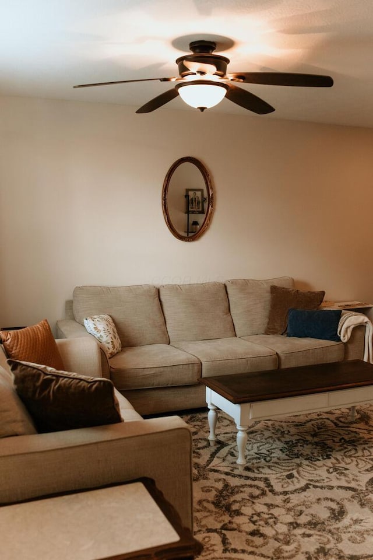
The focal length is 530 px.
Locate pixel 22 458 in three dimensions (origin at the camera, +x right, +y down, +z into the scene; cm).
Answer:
(-54, 59, 176)

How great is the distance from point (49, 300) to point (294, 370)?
2134 mm

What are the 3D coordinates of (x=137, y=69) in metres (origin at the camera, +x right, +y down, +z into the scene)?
(-0.33, -1.42, 3.57)

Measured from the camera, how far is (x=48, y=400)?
1.95 meters

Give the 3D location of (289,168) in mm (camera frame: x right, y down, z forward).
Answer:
(1033, -1115, 5328)

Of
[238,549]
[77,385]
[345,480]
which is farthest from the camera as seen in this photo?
[345,480]

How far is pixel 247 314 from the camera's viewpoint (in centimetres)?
484

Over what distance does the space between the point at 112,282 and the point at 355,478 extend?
102 inches

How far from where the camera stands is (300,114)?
496 centimetres

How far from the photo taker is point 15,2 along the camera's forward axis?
251cm

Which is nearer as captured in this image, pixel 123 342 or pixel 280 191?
pixel 123 342

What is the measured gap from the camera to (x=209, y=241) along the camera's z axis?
16.6 feet

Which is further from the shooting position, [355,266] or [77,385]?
[355,266]

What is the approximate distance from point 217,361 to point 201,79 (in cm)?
200

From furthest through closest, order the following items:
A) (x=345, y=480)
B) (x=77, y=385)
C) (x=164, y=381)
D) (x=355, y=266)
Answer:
1. (x=355, y=266)
2. (x=164, y=381)
3. (x=345, y=480)
4. (x=77, y=385)

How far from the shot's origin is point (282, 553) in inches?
89.0

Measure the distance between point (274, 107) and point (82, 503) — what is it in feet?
12.9

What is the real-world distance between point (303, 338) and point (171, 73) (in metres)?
2.41

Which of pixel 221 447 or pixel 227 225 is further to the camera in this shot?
pixel 227 225

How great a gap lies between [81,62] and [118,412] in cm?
239

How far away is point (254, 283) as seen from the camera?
16.5 ft

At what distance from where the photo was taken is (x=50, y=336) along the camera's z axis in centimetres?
316

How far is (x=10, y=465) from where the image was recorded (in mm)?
1738
